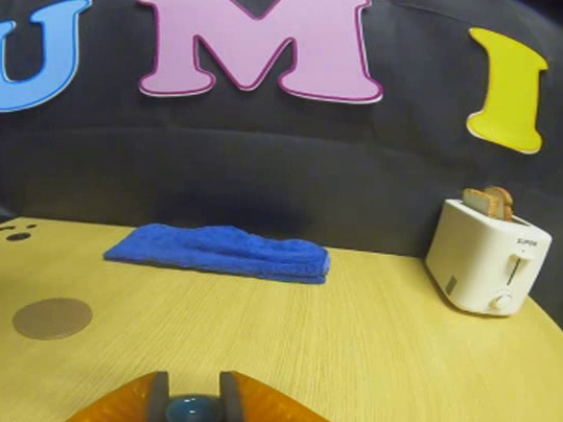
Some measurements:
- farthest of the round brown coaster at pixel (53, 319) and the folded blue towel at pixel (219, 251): folded blue towel
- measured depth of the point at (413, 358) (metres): 0.353
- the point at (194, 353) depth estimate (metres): 0.325
